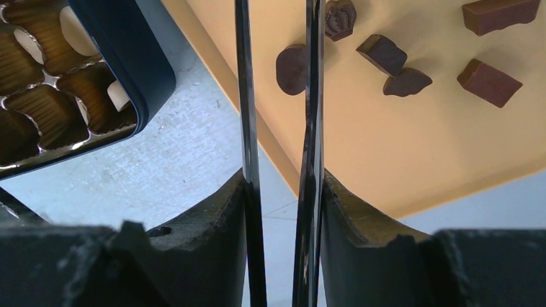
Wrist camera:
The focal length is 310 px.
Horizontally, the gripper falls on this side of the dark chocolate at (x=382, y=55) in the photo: left
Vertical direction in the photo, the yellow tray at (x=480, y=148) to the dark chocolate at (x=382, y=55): up.
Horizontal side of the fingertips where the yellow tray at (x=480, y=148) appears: right
